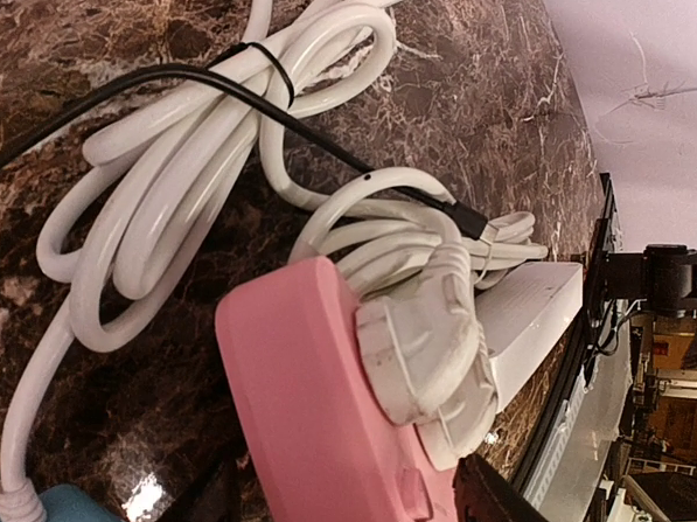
Operator: So how much further back is pixel x=627, y=8 than pixel x=350, y=276, then?
[A] 0.275 meters [B] 0.164 meters
Robot: [A] 0.275 meters
Operator: From the camera's point of view, is pixel x=560, y=371 more than 0.2 meters away?
[A] Yes [B] No
Robot: [A] Yes
Operator: Where along the depth axis is pixel x=497, y=159, counting from the camera?
[A] 0.505 meters [B] 0.266 meters [C] 0.141 meters
Robot: [B] 0.266 meters
Operator: What's the z-distance of pixel x=98, y=196 from the camera?
[A] 0.101 meters [B] 0.059 meters
Robot: [A] 0.101 meters
Operator: Which one's nearer, pixel x=19, y=188 or pixel x=132, y=342?
[A] pixel x=132, y=342 [B] pixel x=19, y=188
Robot: [B] pixel x=19, y=188
Operator: From pixel x=19, y=188, how far is pixel x=132, y=342?
[A] 0.093 meters [B] 0.153 meters [C] 0.035 meters [D] 0.057 meters
Robot: [D] 0.057 meters
